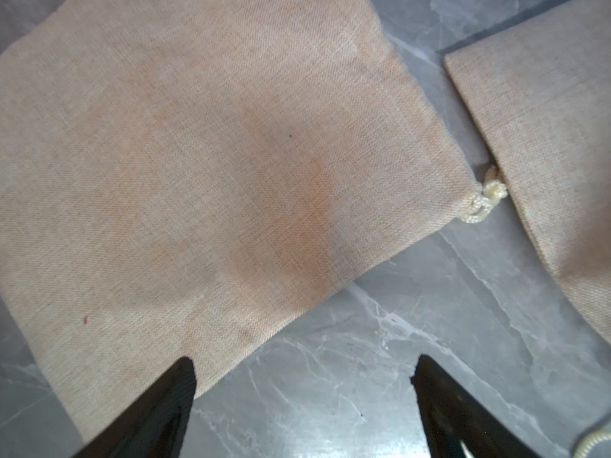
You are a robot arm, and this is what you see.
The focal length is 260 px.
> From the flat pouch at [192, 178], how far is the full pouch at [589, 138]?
18.8 cm
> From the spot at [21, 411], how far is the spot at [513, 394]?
26.5 cm
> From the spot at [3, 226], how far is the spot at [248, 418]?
16.8 cm
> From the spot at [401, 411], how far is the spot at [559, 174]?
13.1 cm
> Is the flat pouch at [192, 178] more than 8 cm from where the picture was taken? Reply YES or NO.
YES
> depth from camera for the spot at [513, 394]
13.3 cm
